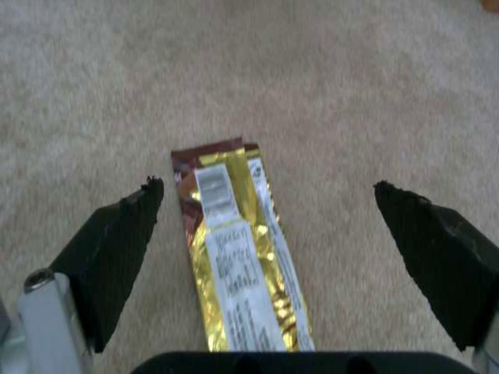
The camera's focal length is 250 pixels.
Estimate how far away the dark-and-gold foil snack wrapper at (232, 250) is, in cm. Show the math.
Physical span ≈ 5.8 cm
Edge pixels: (191, 259), (272, 243)
Apparent span = sqrt((272 - 191)^2 + (259 - 243)^2) = 83 px
Depth = focal length * physical span / apparent span = 250 * 5.8 / 83 = 17.5 cm
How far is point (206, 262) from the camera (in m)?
0.17
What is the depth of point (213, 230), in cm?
18.0
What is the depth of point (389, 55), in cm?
37.5
